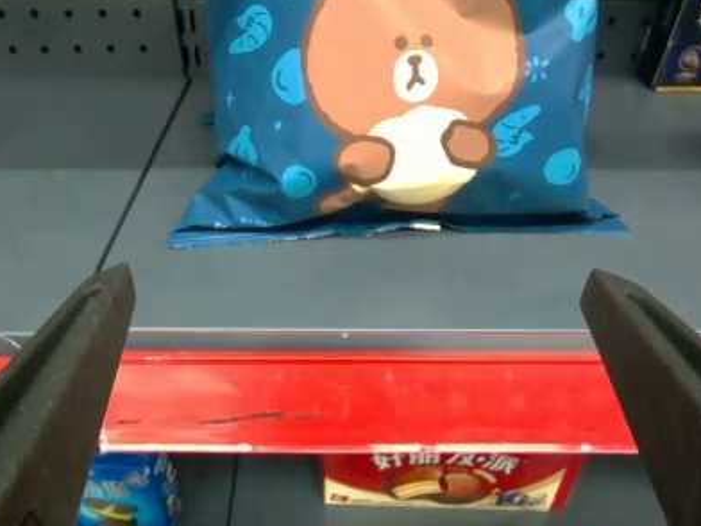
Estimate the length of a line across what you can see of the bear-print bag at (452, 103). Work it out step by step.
Real size ≈ 17.3 cm
Edges: (213, 114), (588, 98)
Apparent size = sqrt((588 - 213)^2 + (114 - 98)^2) = 375 px
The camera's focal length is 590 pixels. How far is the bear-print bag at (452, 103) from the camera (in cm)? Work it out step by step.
Depth = focal length * real size / apparent size = 590 * 17.3 / 375 = 27.2 cm
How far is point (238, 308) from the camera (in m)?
0.244
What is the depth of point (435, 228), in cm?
28.8
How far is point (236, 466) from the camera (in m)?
0.661
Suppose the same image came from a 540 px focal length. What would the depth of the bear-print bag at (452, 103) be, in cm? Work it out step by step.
Depth = focal length * real size / apparent size = 540 * 17.3 / 375 = 24.9 cm
